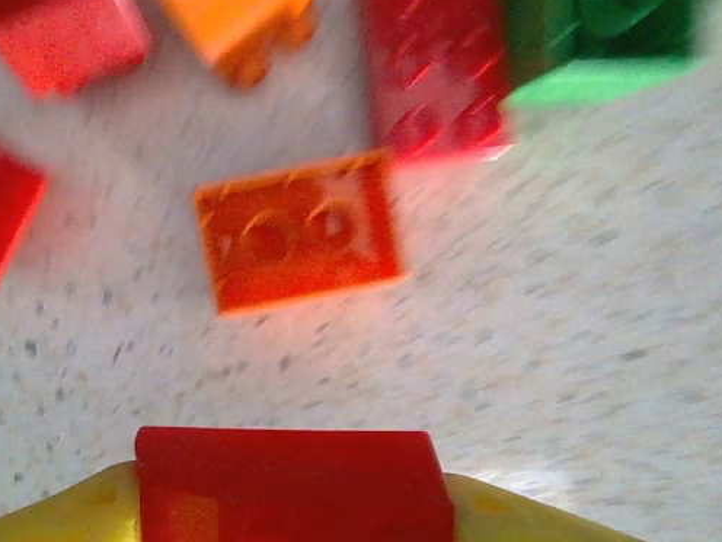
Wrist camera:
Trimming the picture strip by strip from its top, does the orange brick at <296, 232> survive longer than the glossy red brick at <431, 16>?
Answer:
yes
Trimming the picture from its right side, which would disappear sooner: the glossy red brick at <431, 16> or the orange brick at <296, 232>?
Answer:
the glossy red brick
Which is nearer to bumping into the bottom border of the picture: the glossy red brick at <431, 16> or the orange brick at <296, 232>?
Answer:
the orange brick
